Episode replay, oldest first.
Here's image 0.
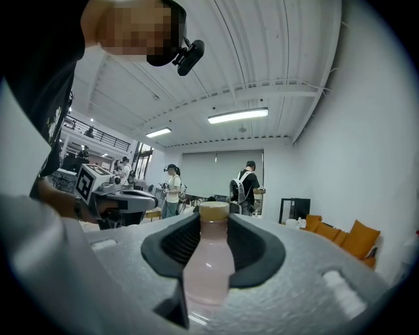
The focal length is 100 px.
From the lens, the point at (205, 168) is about 4.21 m away.
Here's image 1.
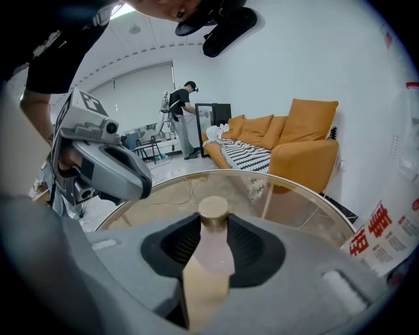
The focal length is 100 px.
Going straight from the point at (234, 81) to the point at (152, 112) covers 2.30 m.
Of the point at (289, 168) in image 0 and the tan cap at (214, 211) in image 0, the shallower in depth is the tan cap at (214, 211) in image 0.
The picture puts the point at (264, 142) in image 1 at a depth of 0.89 m.
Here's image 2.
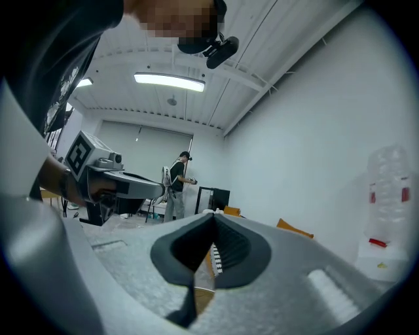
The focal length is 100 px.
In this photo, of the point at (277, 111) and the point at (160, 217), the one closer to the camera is the point at (277, 111).
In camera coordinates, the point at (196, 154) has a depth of 3.11 m.
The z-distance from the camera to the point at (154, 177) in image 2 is 2.85 m.
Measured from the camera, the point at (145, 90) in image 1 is 2.10 m away.
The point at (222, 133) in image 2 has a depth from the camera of 3.36 m.
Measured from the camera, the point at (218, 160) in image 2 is 3.24 m away.
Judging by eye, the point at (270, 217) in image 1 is 0.37 m from the camera.
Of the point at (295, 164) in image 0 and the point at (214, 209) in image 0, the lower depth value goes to the point at (214, 209) in image 0.
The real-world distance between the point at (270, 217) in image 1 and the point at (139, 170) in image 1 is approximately 0.49 m.
